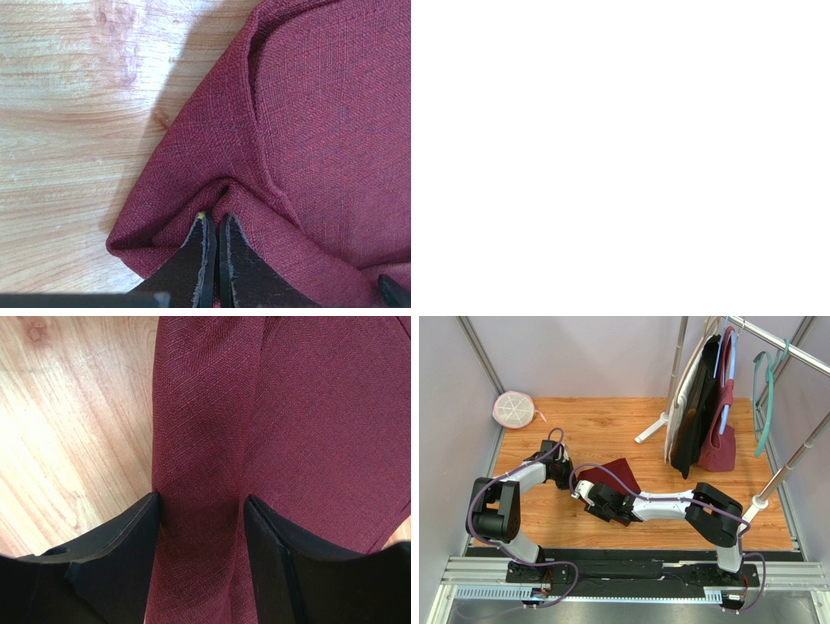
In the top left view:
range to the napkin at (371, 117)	17.7 cm
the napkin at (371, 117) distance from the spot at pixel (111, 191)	12.0 cm
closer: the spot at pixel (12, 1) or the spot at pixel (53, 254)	the spot at pixel (12, 1)
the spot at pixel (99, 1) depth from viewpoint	11.2 cm
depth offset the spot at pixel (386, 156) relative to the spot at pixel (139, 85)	6.7 cm
